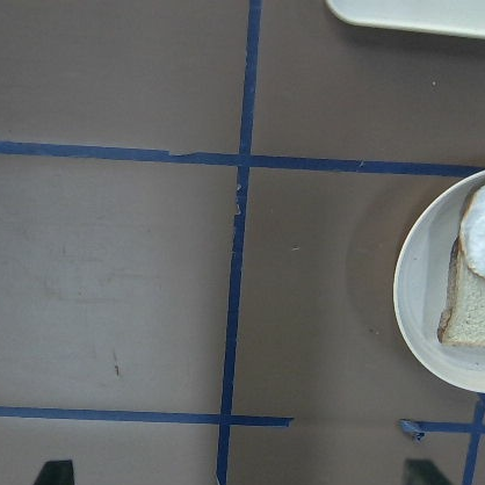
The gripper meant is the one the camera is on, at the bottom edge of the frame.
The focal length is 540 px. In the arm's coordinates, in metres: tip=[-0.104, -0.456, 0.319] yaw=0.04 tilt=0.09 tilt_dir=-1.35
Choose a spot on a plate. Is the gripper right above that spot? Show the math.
Plate: pixel (482, 370)
Spot straight below the gripper: (200, 274)
Gap right in the picture: about 0.260 m
Gap up in the picture: about -0.090 m
Picture right, in the arm's axes = (cos(yaw), sin(yaw)) = (cos(0.04), sin(0.04)) = (0.999, 0.040)
Picture up, in the arm's axes = (-sin(yaw), cos(yaw)) = (-0.040, 0.999)
Move = gap right * picture right + gap up * picture up = 0.260 * (0.999, 0.040) + (-0.090) * (-0.040, 0.999) = (0.263, -0.080) m
New position = tip + move = (-0.104, -0.456) + (0.263, -0.080) = (0.159, -0.536) m
Length of the move = sqrt(0.263^2 + (-0.080)^2) = 0.275 m
Lined up (within 0.02 m)? 0.275 >= 0.02, so no
